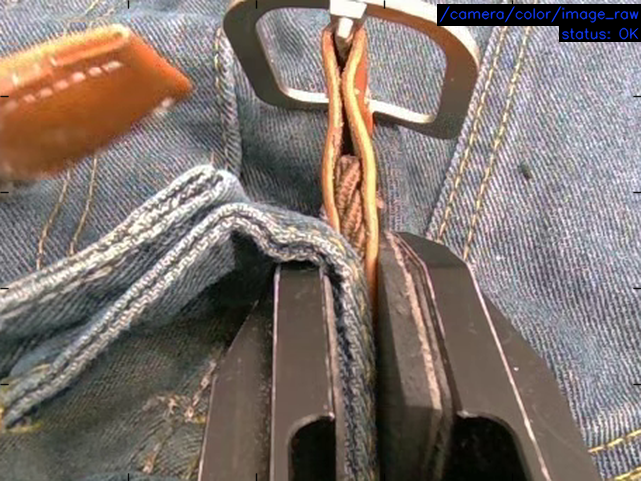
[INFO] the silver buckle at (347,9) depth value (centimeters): 9.3
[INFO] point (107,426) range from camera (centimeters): 8.2
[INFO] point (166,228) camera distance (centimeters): 7.8
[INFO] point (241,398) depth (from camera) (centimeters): 6.1
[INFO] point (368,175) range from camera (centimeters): 9.0
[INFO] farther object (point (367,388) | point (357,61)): point (357,61)
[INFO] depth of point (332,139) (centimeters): 9.2
